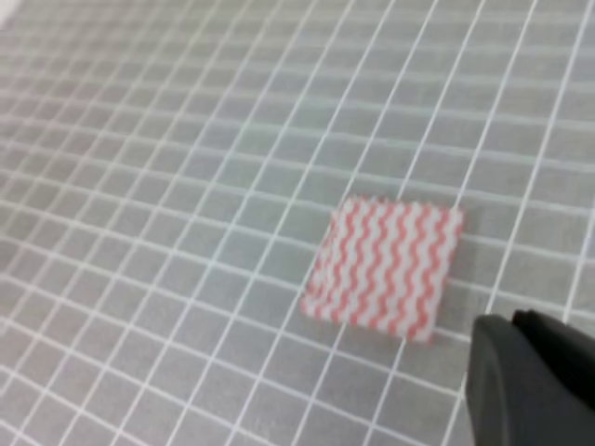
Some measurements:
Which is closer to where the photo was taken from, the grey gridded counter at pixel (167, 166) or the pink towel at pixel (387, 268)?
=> the pink towel
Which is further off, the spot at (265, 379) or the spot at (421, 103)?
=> the spot at (421, 103)
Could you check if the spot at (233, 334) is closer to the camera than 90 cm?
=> yes
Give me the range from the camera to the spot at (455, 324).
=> 40.0 cm
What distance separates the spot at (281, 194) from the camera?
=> 52.3 cm
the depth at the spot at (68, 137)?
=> 70.1 cm
